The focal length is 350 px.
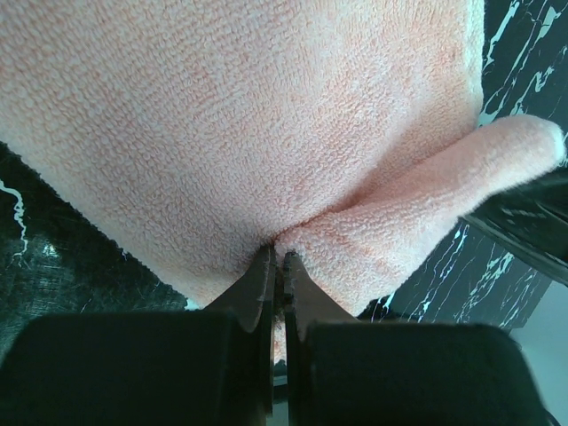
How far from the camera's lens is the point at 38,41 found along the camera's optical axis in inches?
3.48

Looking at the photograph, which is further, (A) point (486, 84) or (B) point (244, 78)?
(A) point (486, 84)

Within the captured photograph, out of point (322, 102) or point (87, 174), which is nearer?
point (87, 174)

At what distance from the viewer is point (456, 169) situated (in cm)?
16.8

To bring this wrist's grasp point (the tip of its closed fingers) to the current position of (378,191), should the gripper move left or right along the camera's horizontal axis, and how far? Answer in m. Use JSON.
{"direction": "right", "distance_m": 0.050}

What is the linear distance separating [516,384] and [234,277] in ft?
0.43

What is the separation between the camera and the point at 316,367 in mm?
32

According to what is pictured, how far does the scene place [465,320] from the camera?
0.38 meters

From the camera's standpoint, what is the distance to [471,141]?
0.566 ft

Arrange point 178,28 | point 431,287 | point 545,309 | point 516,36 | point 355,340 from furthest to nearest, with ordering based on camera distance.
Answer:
point 545,309
point 431,287
point 516,36
point 178,28
point 355,340

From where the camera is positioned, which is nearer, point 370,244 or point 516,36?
point 370,244

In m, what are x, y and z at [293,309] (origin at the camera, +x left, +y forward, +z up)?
(-0.002, 0.084, -0.022)

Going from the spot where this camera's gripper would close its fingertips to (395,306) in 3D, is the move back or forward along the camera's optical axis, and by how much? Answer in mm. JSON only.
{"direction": "forward", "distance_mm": 120}

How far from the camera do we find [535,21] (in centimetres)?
22.0

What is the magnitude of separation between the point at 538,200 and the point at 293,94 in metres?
0.13

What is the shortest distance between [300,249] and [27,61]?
4.37 inches

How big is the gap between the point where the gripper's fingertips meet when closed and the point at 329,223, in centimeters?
2.8

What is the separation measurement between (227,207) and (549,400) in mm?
710

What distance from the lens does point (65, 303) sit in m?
0.12

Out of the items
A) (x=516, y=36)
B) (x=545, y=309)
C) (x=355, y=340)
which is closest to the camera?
(x=355, y=340)

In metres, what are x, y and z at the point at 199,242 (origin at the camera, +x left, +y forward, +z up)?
(0.035, 0.140, -0.011)

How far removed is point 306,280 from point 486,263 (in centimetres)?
30.8

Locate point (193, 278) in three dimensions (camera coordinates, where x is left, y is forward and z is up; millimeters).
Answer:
(39, 147, -26)

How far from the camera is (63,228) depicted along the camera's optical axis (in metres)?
0.11

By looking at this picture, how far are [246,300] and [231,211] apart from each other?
0.192 ft

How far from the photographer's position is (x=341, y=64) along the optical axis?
0.14m

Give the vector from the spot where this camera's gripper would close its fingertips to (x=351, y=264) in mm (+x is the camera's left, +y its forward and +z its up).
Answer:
(-32, 7, -2)
